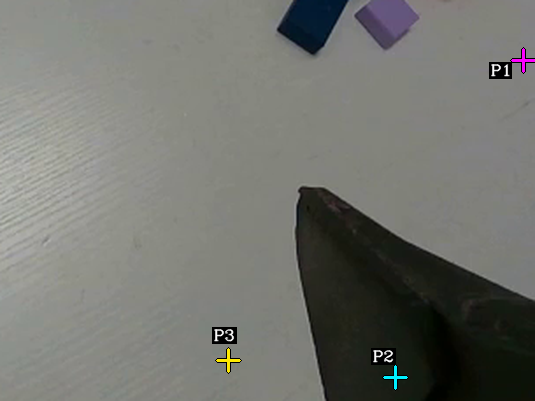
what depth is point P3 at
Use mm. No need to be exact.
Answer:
roughly 376 mm
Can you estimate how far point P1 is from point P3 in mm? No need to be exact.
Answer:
roughly 314 mm
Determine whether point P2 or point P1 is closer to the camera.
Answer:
point P2
